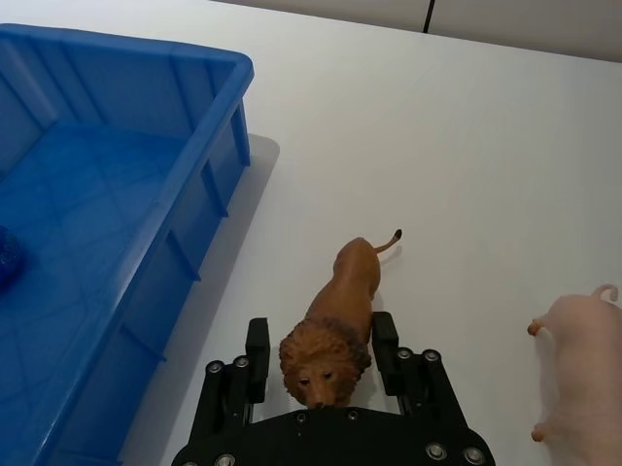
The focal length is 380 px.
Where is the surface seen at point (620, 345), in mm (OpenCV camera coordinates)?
(124, 44, 151)

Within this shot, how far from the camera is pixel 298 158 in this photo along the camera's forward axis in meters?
0.278

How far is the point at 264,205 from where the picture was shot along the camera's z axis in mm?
254

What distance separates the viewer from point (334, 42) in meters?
0.366

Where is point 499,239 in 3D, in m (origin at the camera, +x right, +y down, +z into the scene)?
(0.118, 0.004, 0.237)

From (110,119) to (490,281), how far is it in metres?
0.285

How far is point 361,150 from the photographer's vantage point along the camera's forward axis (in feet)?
0.927

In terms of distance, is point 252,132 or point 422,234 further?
point 252,132

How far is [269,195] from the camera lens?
0.848 feet

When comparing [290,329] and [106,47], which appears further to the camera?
[106,47]

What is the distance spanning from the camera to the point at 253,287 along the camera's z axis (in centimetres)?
21.9

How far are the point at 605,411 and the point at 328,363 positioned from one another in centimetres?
10.4

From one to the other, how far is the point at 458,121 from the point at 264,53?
0.186 m

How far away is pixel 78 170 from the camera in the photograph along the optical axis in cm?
26.7

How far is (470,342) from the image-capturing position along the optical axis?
7.88 inches

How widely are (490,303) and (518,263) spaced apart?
0.035 m

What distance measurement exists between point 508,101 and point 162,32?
0.330 m

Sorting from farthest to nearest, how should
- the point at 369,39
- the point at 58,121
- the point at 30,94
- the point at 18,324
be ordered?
the point at 369,39 → the point at 58,121 → the point at 30,94 → the point at 18,324

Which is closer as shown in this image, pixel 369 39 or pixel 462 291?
pixel 462 291

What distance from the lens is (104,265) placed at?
224 millimetres

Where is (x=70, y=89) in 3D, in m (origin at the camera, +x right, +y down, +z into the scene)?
(-0.169, -0.102, 0.269)

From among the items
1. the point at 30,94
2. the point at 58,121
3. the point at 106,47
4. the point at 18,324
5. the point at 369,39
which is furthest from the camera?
the point at 369,39

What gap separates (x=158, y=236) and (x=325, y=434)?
100 millimetres
